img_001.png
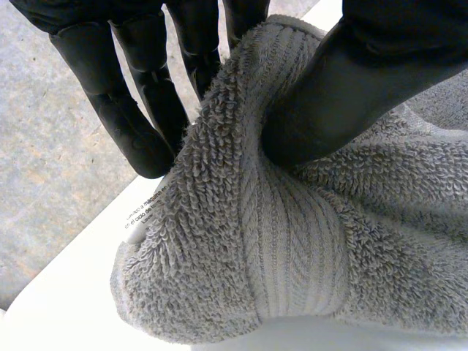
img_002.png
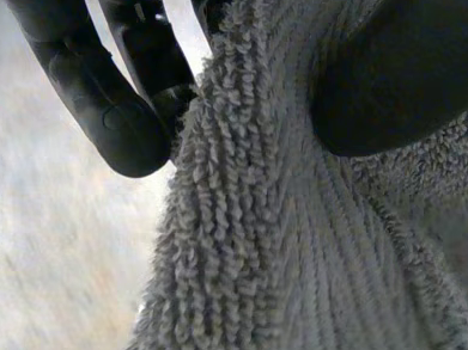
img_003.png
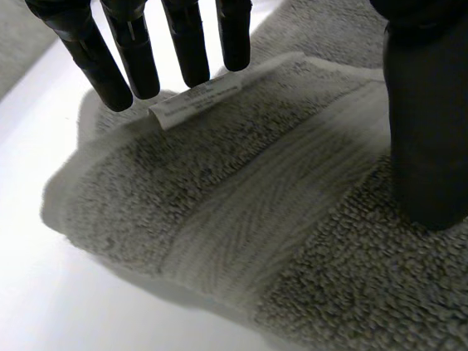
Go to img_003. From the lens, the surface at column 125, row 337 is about 7 inches away.
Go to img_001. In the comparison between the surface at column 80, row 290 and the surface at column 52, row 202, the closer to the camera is the surface at column 80, row 290.
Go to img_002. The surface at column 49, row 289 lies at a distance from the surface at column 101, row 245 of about 3 inches.
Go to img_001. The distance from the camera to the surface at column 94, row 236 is 24 inches.
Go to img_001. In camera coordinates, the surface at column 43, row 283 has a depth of 23 inches.
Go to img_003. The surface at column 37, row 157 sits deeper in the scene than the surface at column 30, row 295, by 5 inches.
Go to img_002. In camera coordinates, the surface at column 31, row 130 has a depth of 25 inches.
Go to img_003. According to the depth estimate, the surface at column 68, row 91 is 17 inches from the camera.
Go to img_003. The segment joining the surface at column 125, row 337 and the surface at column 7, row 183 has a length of 11 inches.
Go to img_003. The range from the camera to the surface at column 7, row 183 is 14 inches.
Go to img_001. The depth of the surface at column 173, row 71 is 28 inches.
